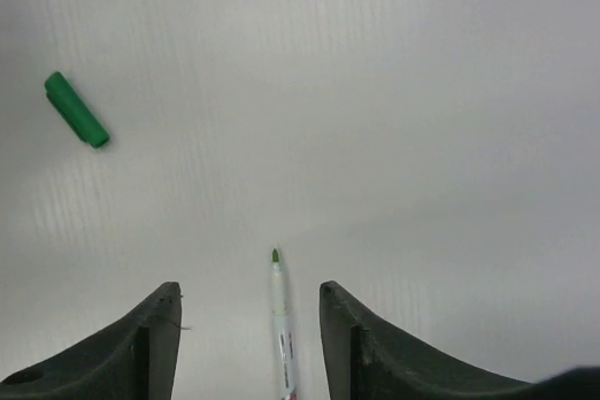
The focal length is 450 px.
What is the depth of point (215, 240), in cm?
25.1
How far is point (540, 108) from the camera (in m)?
0.239
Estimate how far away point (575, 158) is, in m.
0.242
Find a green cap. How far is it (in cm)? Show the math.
Position in the image: (63, 97)
Edge pixels: (48, 77), (101, 145)
Size in pixels = sqrt((101 - 48)^2 + (145 - 77)^2) = 86 px
Real size: about 4.3 cm
Depth = focal length * real size / size in pixels = 450 * 4.3 / 86 = 22.5 cm
